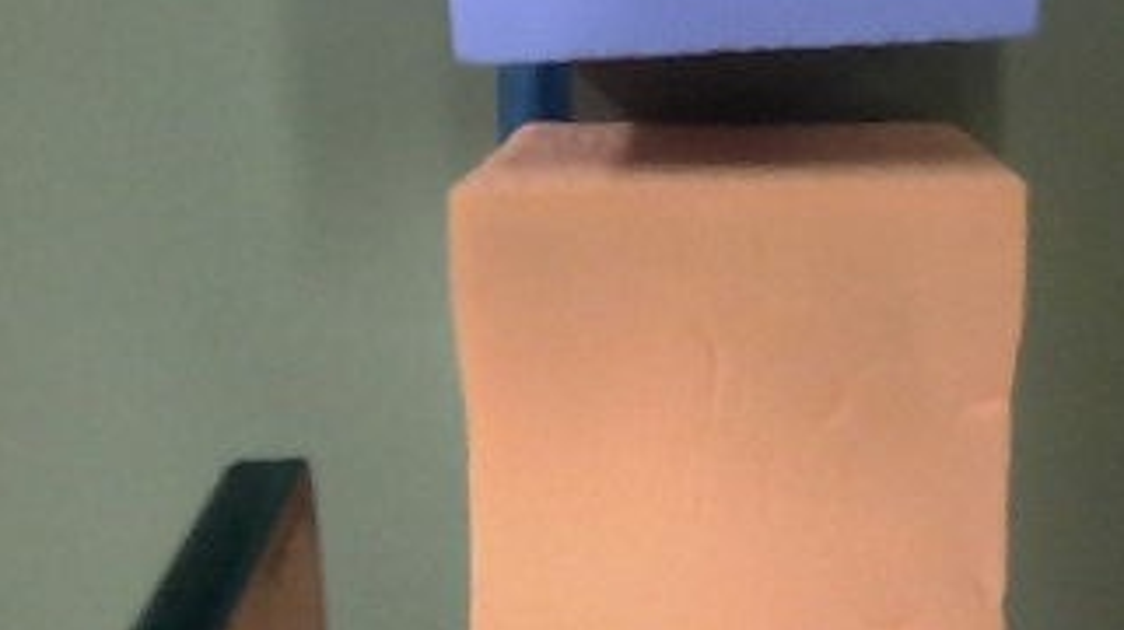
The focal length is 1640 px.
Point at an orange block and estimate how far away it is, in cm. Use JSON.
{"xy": [744, 334], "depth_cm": 17.0}
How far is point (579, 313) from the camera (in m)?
0.171
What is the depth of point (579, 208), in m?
0.171
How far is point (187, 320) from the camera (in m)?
0.236
